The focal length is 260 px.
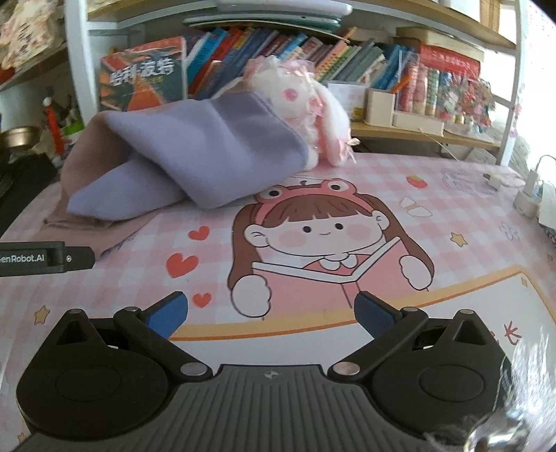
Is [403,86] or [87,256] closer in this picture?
[87,256]

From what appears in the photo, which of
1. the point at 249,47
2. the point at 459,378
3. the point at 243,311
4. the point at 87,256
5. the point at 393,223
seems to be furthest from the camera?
the point at 249,47

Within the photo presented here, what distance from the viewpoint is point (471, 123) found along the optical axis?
1.440ft

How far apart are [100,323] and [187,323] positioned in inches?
4.94

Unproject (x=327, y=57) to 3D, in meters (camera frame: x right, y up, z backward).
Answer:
(0.110, 0.337, -0.412)

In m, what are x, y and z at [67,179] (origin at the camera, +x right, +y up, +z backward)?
(-0.290, 0.074, -0.281)

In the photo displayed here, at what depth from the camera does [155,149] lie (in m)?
0.256

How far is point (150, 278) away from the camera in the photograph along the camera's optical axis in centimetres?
22.9

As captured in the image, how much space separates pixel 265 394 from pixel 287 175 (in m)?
0.275

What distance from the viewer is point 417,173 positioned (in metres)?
0.382

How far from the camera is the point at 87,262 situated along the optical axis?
15.9 cm

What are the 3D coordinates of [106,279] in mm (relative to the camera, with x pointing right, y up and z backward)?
(-170, -50, -226)

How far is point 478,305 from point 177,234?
1.077ft

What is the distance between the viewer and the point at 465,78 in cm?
39.0

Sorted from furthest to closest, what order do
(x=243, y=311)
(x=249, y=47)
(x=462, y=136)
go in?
(x=462, y=136)
(x=249, y=47)
(x=243, y=311)

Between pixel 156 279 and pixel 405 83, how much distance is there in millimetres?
510

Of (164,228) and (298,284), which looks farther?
(164,228)

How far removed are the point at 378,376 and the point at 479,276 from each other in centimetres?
25.5

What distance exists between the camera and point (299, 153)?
0.968ft

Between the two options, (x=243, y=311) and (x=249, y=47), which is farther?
(x=249, y=47)

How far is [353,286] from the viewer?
216 mm

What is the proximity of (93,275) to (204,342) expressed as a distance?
0.153 m

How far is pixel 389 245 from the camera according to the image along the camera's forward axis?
0.833 feet
